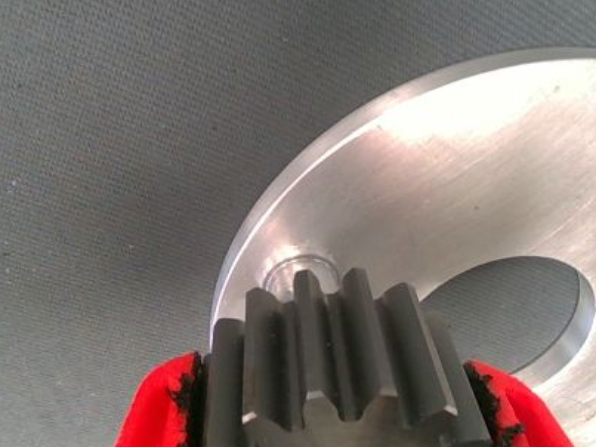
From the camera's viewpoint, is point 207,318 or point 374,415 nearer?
point 374,415

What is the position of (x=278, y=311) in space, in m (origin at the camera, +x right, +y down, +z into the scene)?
(-0.003, 0.014, 0.092)

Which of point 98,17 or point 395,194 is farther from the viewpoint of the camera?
point 395,194

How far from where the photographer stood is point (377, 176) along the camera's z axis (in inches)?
4.26

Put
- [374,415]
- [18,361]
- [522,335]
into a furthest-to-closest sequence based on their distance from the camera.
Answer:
[522,335], [18,361], [374,415]

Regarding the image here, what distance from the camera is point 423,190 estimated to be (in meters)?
0.111

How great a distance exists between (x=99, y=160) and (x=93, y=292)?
3.1 centimetres

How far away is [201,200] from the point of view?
0.112m

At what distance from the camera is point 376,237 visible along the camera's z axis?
0.380 feet

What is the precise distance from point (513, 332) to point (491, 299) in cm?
1.5

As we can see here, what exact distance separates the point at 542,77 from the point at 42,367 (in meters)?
0.120

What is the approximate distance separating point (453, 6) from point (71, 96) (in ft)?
0.220

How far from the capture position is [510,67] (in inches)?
3.98

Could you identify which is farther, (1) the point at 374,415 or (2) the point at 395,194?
(2) the point at 395,194

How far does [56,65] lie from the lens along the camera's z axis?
3.69 inches

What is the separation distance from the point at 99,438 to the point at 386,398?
0.336ft

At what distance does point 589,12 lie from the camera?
10.5cm

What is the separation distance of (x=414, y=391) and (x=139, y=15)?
71 mm

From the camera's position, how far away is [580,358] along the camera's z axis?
0.146 m

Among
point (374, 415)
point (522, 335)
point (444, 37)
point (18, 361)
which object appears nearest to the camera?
point (374, 415)

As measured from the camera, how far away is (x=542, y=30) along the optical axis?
105 millimetres

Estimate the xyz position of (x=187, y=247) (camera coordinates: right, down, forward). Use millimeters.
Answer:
(-23, 5, 117)

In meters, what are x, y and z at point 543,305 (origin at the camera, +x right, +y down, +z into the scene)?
(0.060, 0.020, 0.143)
